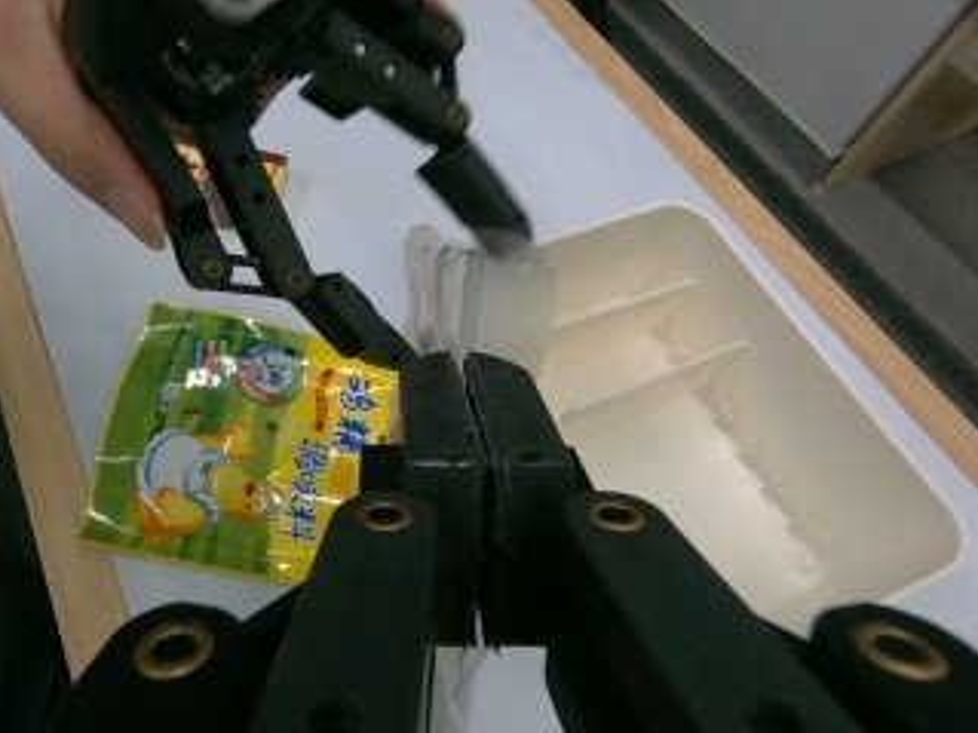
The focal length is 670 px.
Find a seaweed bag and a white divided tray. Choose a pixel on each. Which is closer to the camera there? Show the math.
Seaweed bag: pixel (246, 418), depth ≈ 37.2 cm
White divided tray: pixel (715, 424), depth ≈ 42.1 cm
Comparison: 37.2 < 42.1
Answer: seaweed bag
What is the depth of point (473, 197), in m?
0.21
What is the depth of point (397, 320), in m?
0.44
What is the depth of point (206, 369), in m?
0.38
